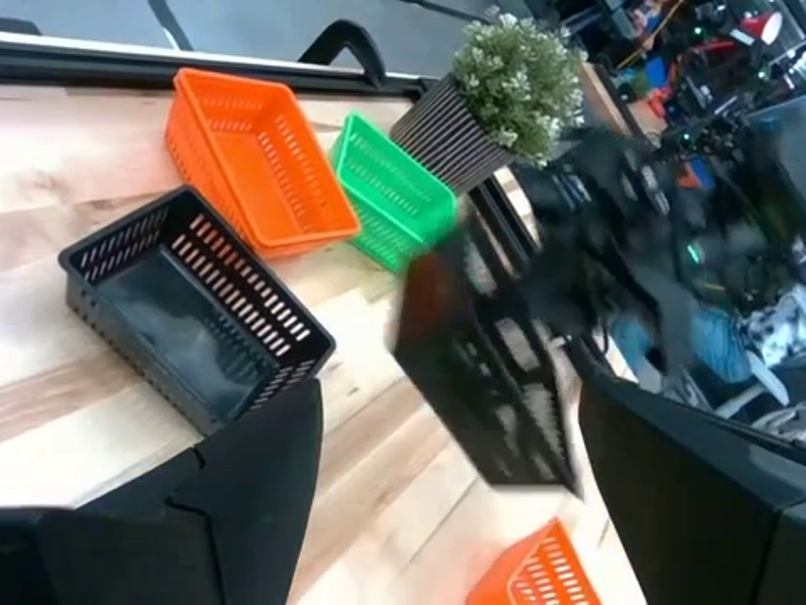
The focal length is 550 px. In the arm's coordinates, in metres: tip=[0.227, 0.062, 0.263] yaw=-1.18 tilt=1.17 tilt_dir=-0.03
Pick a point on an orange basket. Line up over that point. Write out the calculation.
Orange basket: at (249, 157)
Spot straight below the gripper: (31, 586)
Gap right in the image ≈ 0.042 m
Gap up in the image ≈ 0.359 m
Image right, in the arm's axes = (cos(yaw), sin(yaw)) = (cos(-1.18), sin(-1.18)) = (0.381, -0.925)
Image up, in the arm's axes = (-sin(yaw), cos(yaw)) = (0.925, 0.381)
Move = gap right × image right + gap up × image up = 0.042 × (0.381, -0.925) + 0.359 × (0.925, 0.381) = (0.348, 0.098) m
New position = tip + move = (0.227, 0.062) + (0.348, 0.098) = (0.575, 0.160) m
Distance to move = √(0.348² + 0.098²) = 0.362 m
Lined up before moving (within 0.02 m)? 0.362 ≥ 0.02, so no
